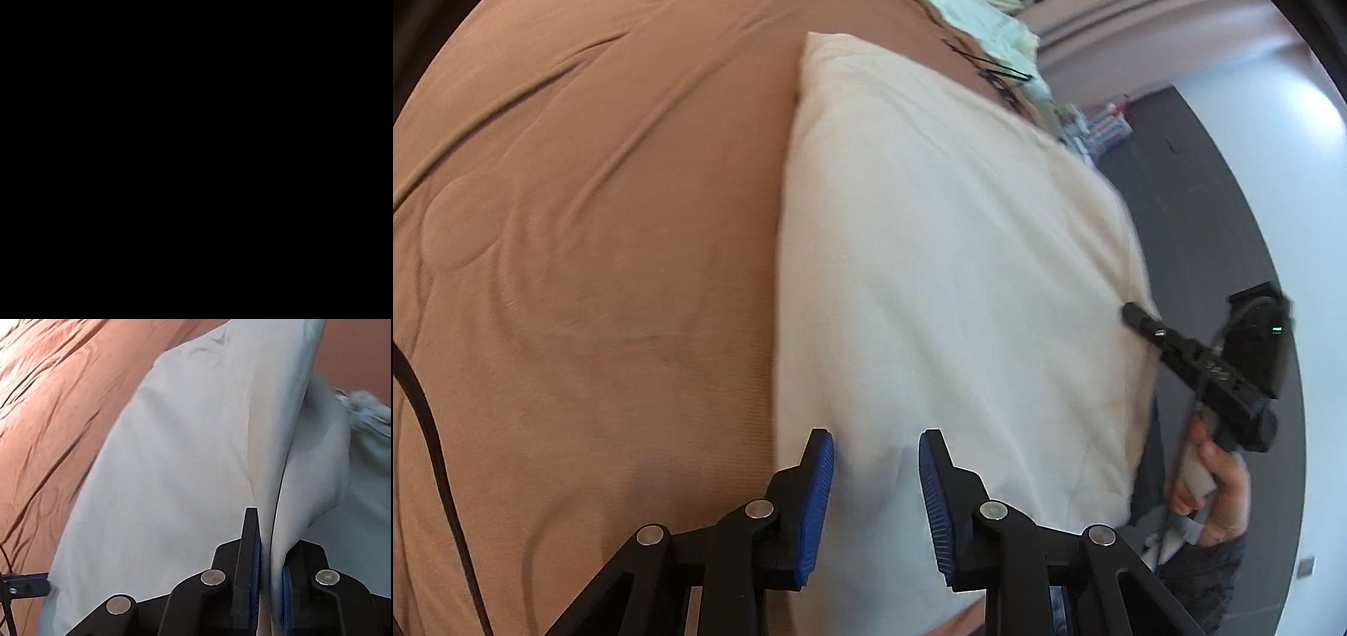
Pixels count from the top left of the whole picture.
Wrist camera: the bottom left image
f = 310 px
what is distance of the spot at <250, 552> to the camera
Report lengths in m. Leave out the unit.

0.092

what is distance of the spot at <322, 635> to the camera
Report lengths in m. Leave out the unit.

0.068

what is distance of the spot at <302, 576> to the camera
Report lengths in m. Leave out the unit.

0.082

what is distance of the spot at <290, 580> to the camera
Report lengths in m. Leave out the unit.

0.082

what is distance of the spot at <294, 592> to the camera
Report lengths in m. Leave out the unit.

0.078

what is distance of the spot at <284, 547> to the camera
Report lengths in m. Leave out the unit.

0.092

